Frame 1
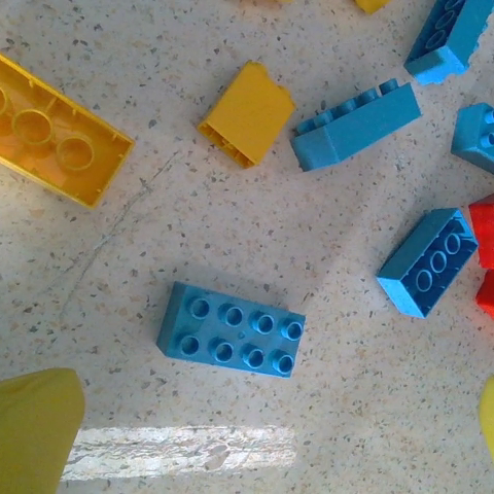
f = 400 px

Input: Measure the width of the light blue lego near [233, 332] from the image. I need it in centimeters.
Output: 3.1 centimetres
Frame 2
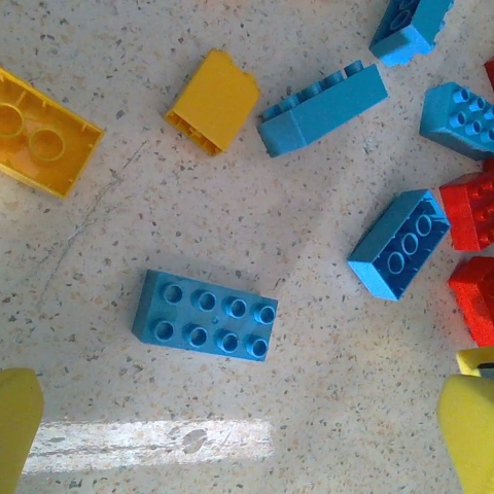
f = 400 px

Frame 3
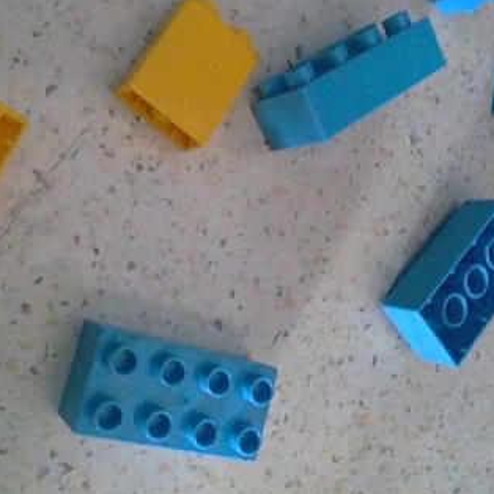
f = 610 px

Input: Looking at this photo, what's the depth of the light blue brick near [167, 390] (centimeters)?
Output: 18.7 centimetres
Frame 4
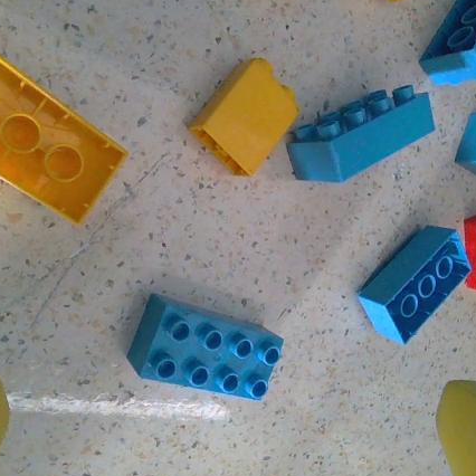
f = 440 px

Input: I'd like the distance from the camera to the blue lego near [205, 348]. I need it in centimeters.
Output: 18.6 centimetres
